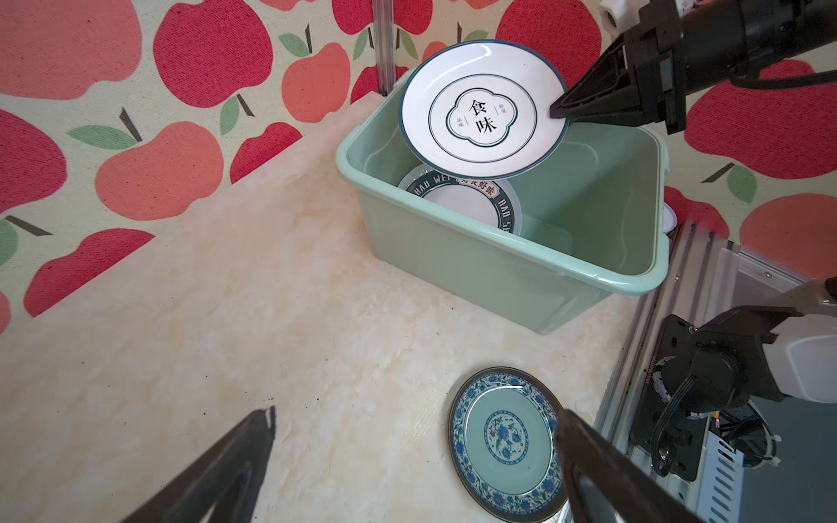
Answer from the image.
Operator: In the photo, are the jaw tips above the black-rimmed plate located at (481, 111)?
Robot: No.
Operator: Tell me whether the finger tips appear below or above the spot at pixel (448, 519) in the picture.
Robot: In the picture, the finger tips are above the spot at pixel (448, 519).
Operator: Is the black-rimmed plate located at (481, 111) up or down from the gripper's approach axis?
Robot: You'd move up.
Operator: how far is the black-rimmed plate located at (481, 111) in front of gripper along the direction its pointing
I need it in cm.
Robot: Around 27.4cm to go.
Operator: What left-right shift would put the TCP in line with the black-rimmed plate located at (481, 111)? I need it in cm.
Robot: For the black-rimmed plate located at (481, 111): 7.2cm right.
